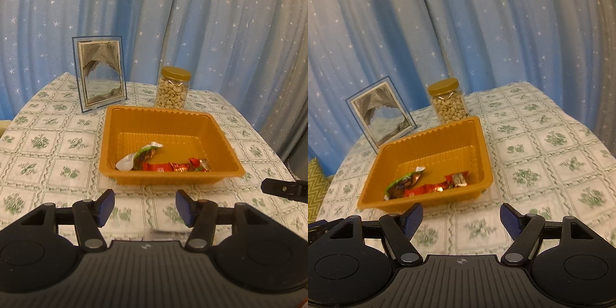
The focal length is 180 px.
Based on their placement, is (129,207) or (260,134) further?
(260,134)

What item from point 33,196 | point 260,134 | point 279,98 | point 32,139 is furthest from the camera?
point 260,134

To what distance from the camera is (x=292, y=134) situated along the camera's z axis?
3.563 feet

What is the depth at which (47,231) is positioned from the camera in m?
0.060

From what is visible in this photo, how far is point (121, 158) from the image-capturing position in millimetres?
370

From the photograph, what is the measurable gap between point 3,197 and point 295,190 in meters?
0.444

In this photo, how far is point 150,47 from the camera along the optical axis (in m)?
0.641

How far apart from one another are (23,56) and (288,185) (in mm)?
990

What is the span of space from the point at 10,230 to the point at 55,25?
820 mm

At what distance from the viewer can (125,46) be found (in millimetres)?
671

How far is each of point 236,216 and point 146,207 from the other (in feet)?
0.762

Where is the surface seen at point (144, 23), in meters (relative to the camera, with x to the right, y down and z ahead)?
(-0.030, -0.514, 0.562)

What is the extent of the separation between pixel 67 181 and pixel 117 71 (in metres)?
0.371

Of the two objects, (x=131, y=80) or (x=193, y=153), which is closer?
(x=193, y=153)

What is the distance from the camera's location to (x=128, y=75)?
2.401 feet

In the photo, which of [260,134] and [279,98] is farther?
[260,134]

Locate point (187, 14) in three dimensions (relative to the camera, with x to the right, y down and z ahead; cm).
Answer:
(15.5, -60.4, 58.3)

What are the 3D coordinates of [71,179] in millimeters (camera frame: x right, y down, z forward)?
(-156, 49, 308)

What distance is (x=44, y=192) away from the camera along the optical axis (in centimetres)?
27.2

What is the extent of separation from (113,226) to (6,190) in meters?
0.224

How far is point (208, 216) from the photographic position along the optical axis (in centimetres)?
8.3

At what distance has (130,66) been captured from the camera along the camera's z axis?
27.26 inches

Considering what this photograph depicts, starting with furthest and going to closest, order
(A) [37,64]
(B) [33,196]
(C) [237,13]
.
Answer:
(A) [37,64], (C) [237,13], (B) [33,196]
